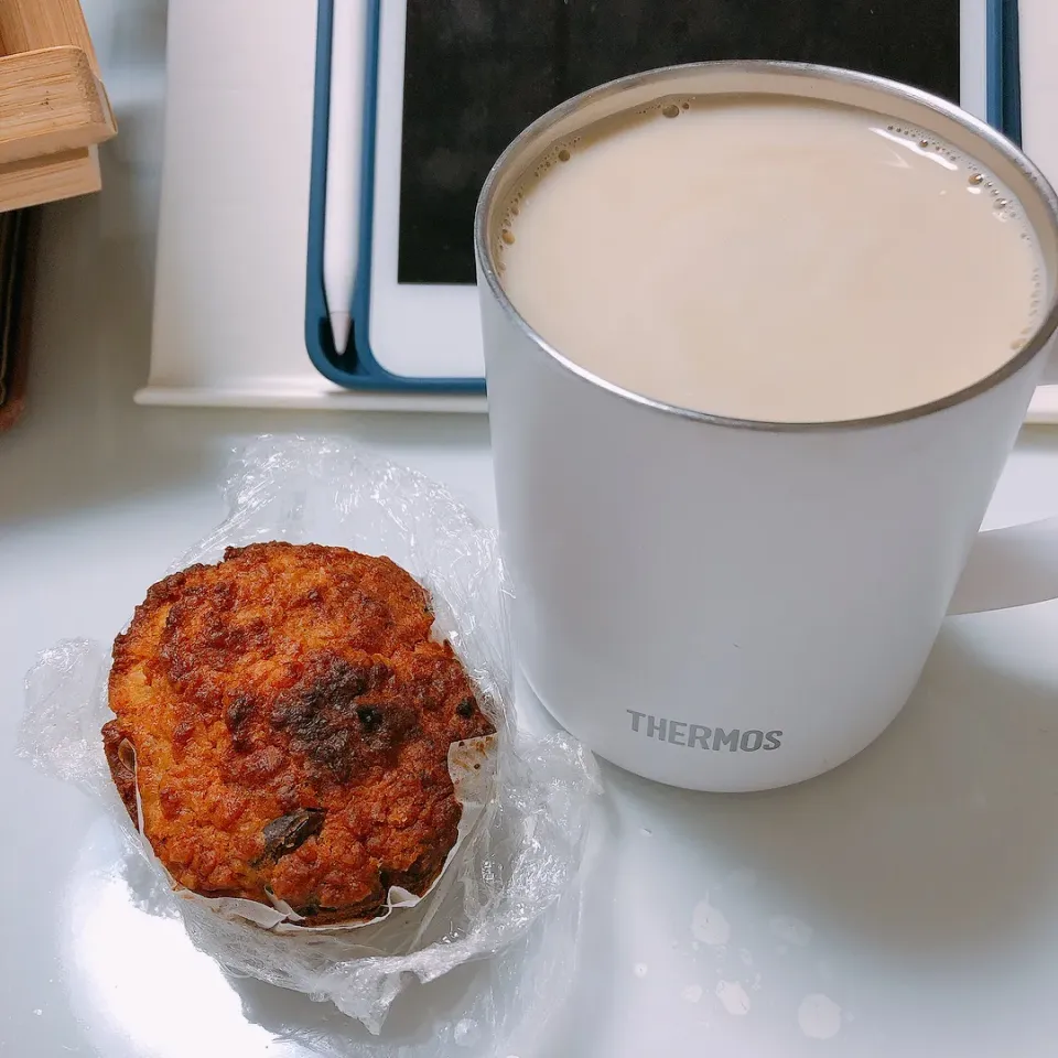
<question>What's the real length of the milky coffee seen at (773, 260), longest dimension?</question>
<answer>About 89 mm</answer>
<question>Measured side to side, is the muffin seen at (291, 729) larger than 40 mm? Reply YES or NO.</question>
<answer>YES</answer>
<question>Give me the range from the camera to the muffin seen at (291, 729).</question>
<answer>About 314 mm</answer>
<question>How far away does the crinkled plastic wrap seen at (500, 839) sit from the point where this was shot?</question>
<answer>About 339 mm</answer>
